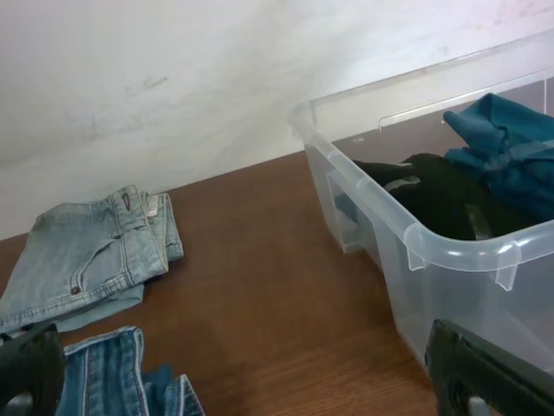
Question for the scene: gripper goes 320 mm ahead in its facing direction — is the black garment at pixel 450,202 still beyond it?
[1] Yes
[2] No
[2]
Question for the scene: gripper goes 200 mm ahead in its facing direction — is the jeans at pixel 104,244 still beyond it?
[1] No
[2] Yes
[2]
Question for the scene: gripper goes 380 mm ahead in its facing direction — is the teal garment at pixel 545,168 still beyond it?
[1] No
[2] Yes
[1]
The black garment at pixel 450,202 sits on which side of the fingers, left or right?
[1] right
[2] left
[1]
